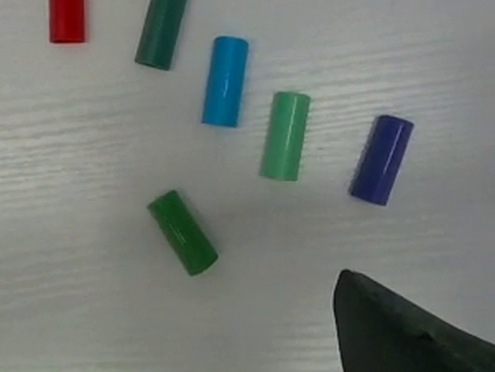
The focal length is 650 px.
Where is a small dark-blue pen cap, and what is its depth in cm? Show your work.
Location: (390, 135)
Edges: (367, 199), (396, 117)
Apparent span = √((396 − 367)² + (199 − 117)²) = 87 px
Real span ≈ 3.0 cm
Depth = focal length × real span / apparent span = 650 × 3.0 / 87 = 22.4 cm
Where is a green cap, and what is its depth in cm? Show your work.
Location: (288, 119)
Edges: (278, 177), (292, 93)
Apparent span = √((292 − 278)² + (177 − 93)²) = 85 px
Real span ≈ 2.9 cm
Depth = focal length × real span / apparent span = 650 × 2.9 / 85 = 22.2 cm
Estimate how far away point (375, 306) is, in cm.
11.9
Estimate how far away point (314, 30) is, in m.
0.23
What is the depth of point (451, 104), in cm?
22.5
